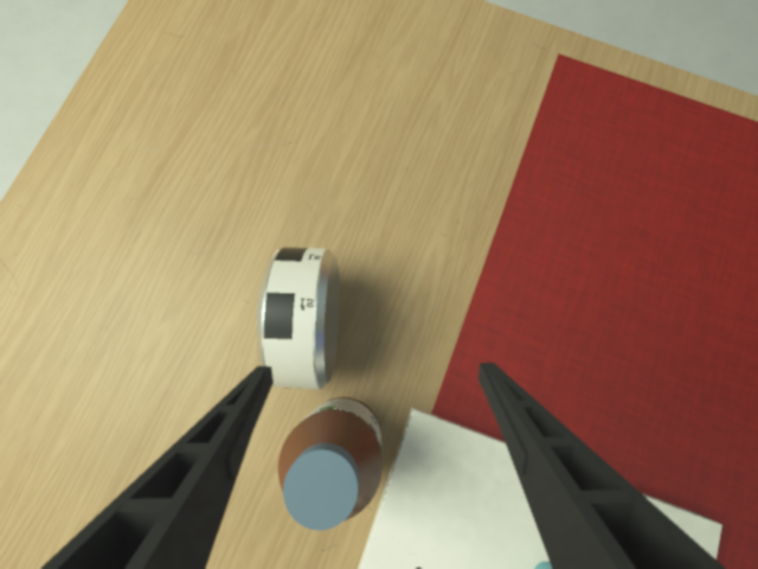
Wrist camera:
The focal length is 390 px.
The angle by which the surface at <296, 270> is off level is 30°.
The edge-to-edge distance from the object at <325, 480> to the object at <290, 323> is 1 cm.
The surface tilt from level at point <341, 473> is 0°.
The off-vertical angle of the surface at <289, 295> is 81°.
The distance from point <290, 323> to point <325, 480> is 7 cm.
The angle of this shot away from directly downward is 11°.
